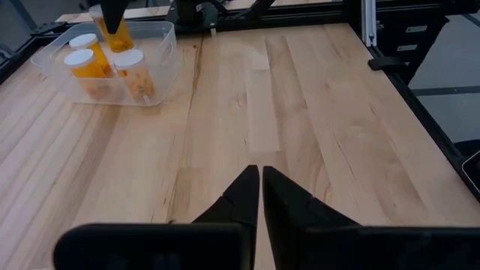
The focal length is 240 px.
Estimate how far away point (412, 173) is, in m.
0.296
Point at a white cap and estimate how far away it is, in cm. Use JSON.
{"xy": [80, 57], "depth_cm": 38.9}
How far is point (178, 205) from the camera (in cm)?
28.4
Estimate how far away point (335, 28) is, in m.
0.556
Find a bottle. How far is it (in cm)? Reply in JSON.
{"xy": [85, 41], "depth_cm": 42.5}
